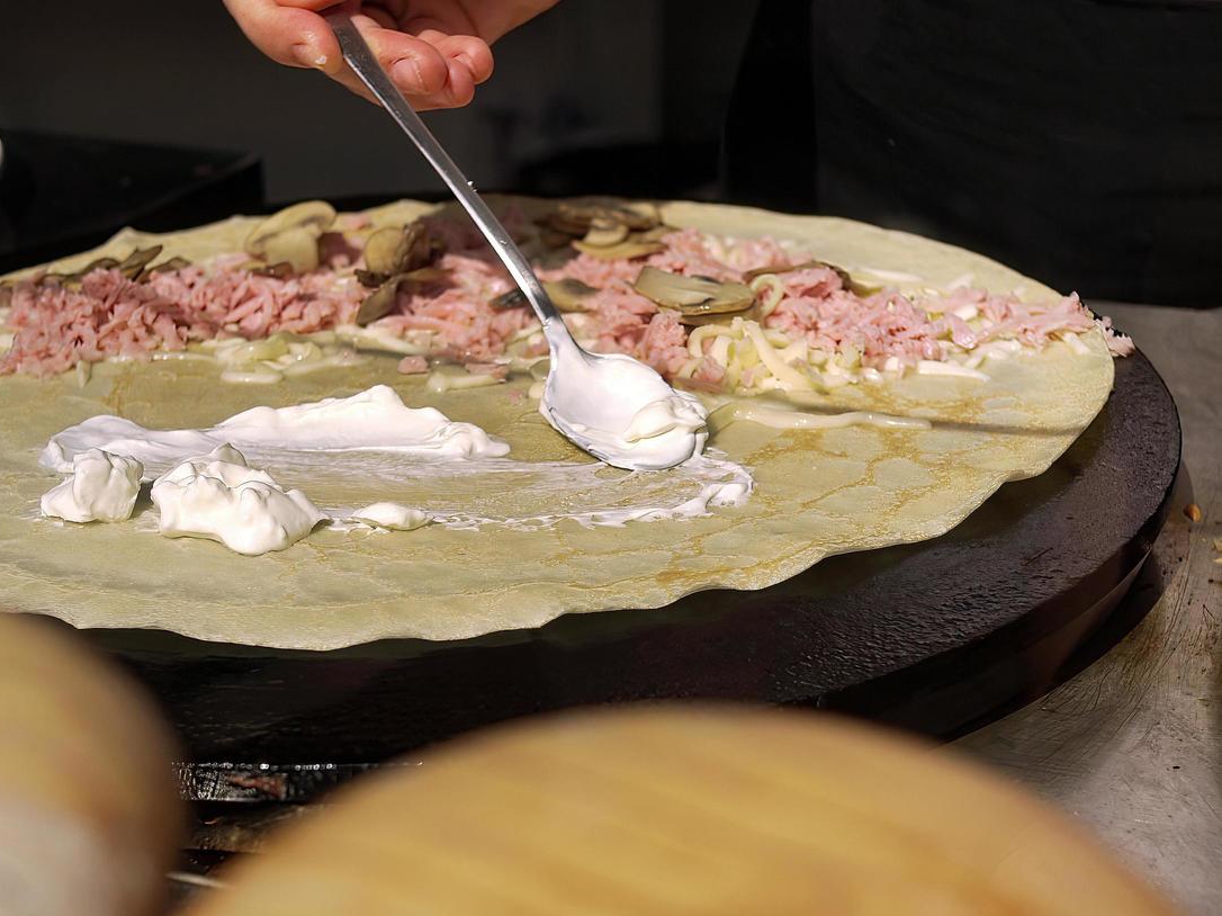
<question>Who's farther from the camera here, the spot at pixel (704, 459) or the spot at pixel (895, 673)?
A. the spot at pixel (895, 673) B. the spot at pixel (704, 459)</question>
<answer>B</answer>
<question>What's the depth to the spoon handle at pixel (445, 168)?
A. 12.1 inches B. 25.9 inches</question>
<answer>B</answer>
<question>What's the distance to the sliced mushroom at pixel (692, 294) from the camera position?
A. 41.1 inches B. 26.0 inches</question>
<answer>B</answer>
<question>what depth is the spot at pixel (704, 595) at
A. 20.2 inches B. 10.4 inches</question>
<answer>A</answer>
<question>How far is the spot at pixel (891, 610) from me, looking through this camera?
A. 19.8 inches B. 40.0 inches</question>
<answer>A</answer>
